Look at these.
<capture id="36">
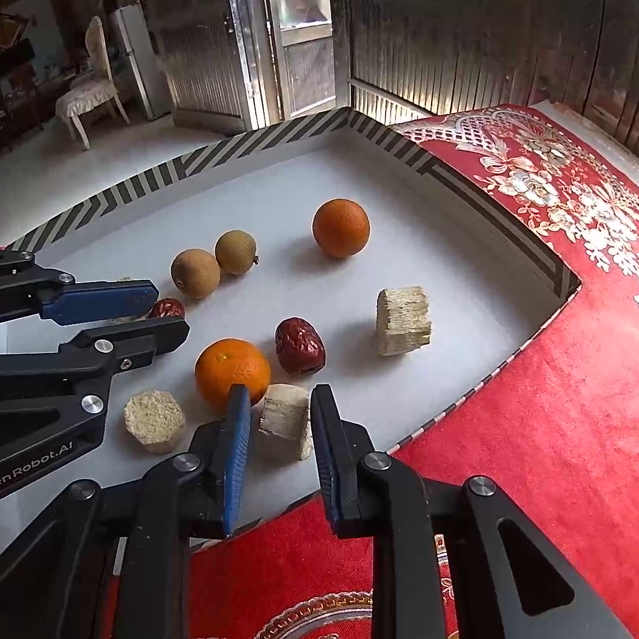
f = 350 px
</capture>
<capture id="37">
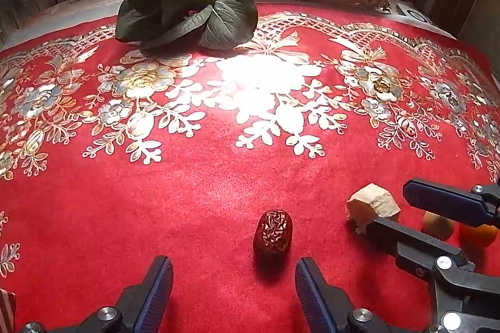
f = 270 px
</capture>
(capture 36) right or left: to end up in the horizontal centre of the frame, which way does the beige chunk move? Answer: Right.
